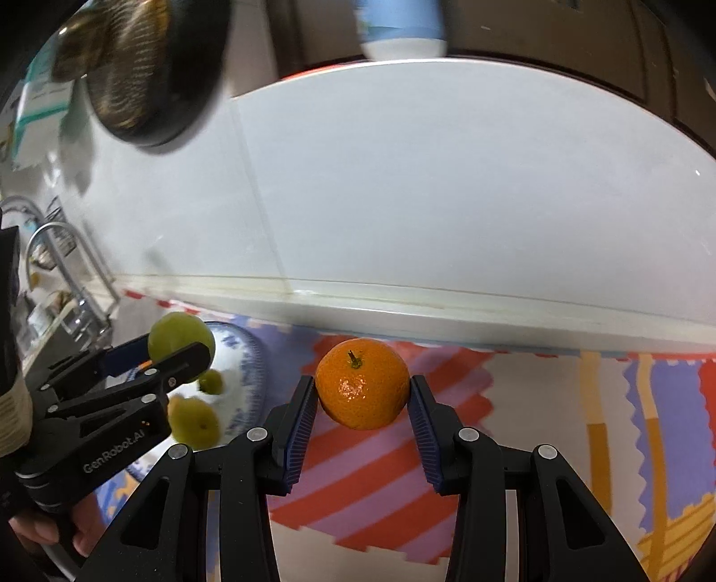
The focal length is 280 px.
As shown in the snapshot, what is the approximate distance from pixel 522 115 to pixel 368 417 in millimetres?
189

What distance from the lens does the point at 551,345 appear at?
21.4cm

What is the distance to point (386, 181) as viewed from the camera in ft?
0.592

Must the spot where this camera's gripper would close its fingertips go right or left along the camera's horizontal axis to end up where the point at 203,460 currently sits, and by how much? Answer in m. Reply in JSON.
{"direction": "left", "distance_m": 0.049}

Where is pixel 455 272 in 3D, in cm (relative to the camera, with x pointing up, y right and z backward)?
(2.9, 7.7, -21.7)

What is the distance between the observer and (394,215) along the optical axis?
19.7 cm

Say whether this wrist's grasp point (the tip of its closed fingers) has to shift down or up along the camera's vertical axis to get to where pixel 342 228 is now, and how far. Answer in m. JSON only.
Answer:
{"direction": "up", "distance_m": 0.101}

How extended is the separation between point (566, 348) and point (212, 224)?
377mm

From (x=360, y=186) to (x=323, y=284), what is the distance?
109 millimetres

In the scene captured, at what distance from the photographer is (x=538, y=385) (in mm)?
204

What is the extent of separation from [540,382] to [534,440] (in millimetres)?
55

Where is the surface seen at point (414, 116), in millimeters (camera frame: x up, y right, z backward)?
(121, 33, -141)

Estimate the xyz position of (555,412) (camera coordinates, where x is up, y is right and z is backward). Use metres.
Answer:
(-0.090, 0.168, -0.184)

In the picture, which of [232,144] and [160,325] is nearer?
[160,325]

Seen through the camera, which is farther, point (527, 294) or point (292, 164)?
point (527, 294)

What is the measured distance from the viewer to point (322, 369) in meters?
0.111

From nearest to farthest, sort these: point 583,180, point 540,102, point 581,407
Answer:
1. point 540,102
2. point 583,180
3. point 581,407

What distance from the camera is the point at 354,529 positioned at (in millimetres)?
149

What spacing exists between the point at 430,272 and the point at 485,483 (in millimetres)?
188

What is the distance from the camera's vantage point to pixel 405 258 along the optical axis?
0.221m

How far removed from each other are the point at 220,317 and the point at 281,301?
104 millimetres

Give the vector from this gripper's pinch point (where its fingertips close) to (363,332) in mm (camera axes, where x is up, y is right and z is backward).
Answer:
(13, 0, -142)

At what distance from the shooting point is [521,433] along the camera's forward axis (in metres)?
0.180

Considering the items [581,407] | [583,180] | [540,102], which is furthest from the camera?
[581,407]

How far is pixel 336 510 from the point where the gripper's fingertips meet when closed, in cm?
11.7

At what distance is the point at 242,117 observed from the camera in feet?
0.535

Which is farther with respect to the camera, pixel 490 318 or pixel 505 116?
pixel 490 318
